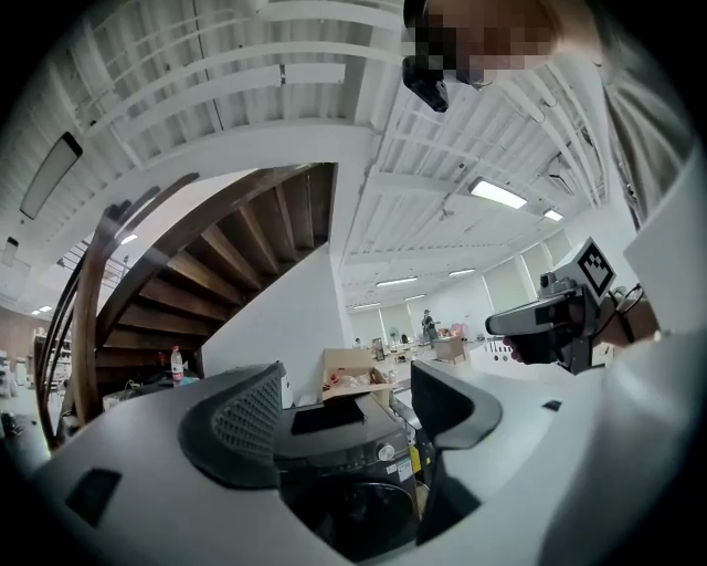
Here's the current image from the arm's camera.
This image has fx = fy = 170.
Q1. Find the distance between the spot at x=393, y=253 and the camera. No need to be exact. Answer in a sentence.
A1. I'd estimate 3.1 m.

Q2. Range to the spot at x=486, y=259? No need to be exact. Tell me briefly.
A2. 4.5 m or so.

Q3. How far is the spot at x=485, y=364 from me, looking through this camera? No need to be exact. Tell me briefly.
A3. Approximately 2.4 m.

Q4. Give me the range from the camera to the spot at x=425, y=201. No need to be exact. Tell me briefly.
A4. 1.9 m, roughly.

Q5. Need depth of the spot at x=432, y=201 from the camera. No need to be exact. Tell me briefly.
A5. Roughly 1.9 m from the viewpoint.

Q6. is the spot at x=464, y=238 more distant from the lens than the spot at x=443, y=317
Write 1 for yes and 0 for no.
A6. 0

